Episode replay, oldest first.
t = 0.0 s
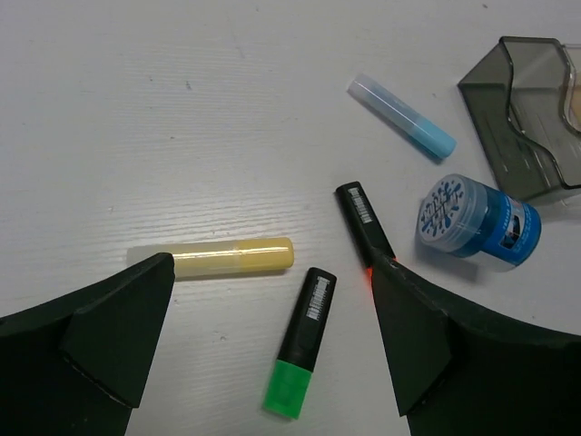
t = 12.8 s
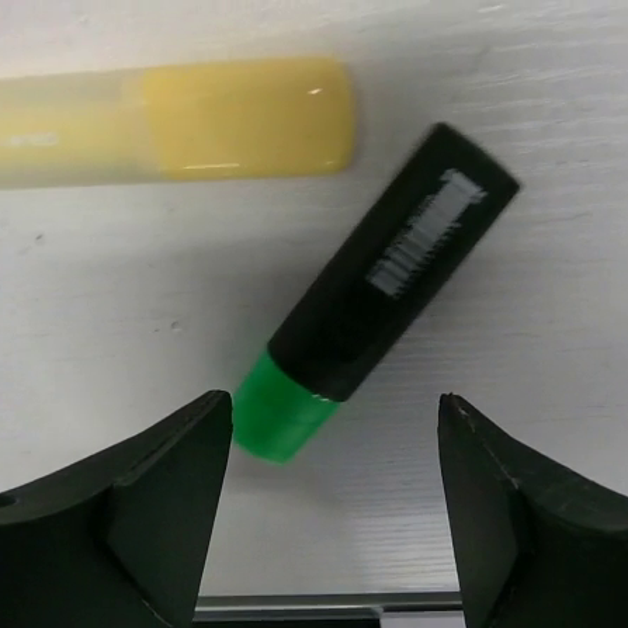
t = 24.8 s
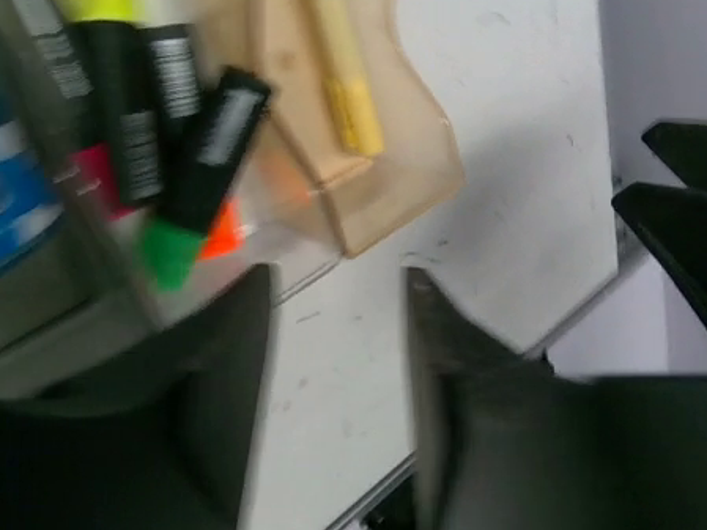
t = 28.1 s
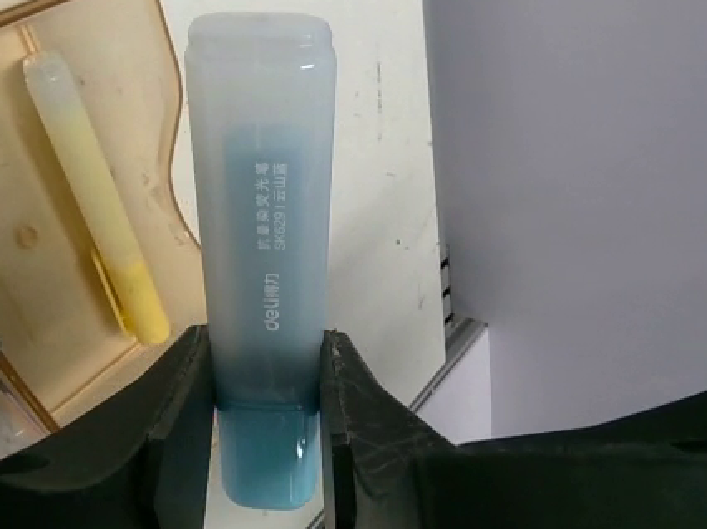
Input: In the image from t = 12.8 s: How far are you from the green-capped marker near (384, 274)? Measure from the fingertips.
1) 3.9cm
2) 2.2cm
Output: 1
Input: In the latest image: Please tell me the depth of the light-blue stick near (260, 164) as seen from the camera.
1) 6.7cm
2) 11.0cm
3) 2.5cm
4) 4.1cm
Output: 2
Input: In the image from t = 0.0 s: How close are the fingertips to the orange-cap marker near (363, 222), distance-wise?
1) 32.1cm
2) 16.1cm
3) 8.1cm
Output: 2
